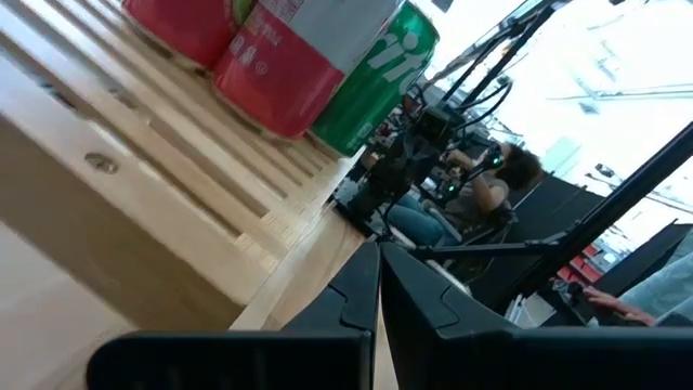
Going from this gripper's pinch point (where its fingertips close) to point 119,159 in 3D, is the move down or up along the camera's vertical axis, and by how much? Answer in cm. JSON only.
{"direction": "up", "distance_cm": 3.0}

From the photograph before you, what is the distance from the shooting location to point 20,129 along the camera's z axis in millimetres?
84

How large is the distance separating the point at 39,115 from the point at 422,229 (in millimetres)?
1956

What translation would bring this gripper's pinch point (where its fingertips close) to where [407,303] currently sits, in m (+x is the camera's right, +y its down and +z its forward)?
(0.002, 0.003, -0.036)

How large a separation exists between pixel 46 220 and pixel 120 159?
24mm

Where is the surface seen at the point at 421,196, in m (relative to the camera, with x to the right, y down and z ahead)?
(0.423, -0.007, 2.035)

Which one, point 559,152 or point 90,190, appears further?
point 559,152

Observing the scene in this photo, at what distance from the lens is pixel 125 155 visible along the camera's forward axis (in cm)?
10.4

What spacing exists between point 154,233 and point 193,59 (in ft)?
0.492

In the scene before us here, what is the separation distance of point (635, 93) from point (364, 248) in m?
4.996

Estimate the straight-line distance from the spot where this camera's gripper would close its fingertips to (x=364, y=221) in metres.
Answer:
0.625

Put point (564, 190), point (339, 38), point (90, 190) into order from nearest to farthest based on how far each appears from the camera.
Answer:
point (90, 190), point (339, 38), point (564, 190)

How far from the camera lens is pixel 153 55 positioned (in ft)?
0.603

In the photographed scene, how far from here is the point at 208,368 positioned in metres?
0.036

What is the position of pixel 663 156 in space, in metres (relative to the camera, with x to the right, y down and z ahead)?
(0.569, -0.075, 0.627)

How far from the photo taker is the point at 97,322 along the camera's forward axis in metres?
0.232

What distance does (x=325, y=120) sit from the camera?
0.265 meters

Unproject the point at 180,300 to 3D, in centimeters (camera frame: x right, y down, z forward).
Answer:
(-4.3, 2.7, 9.0)

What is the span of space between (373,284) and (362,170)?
2.305 feet

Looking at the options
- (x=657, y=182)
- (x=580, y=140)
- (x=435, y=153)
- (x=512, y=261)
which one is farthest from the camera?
(x=580, y=140)

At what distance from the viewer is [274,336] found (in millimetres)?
35

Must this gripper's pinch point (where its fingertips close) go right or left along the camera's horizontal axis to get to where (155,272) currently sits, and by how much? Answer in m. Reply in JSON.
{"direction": "left", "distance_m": 0.059}

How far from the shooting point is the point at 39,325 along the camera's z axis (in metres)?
0.208

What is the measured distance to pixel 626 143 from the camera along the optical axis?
4134mm

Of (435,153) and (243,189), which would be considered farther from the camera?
(435,153)

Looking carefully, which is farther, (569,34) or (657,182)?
(569,34)

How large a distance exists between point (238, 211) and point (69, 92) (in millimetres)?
63
